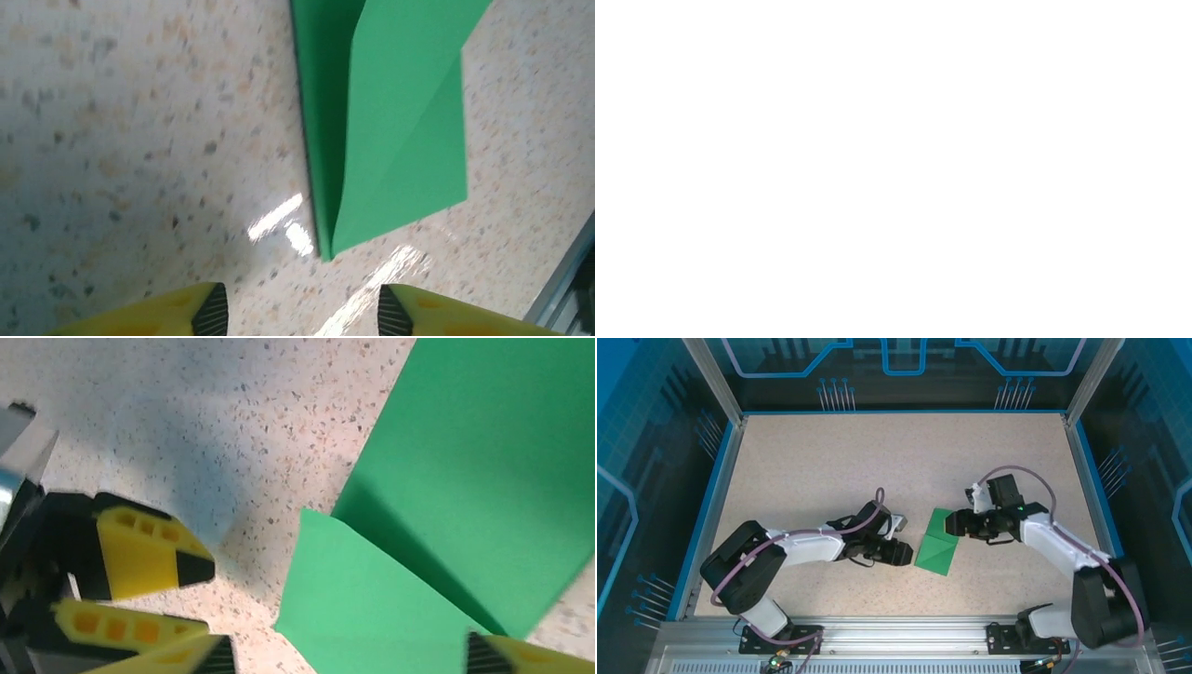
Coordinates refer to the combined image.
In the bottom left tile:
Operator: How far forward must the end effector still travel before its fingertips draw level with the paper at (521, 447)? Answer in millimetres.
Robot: 75
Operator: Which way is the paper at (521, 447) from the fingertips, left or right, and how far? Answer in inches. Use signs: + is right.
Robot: 2.3
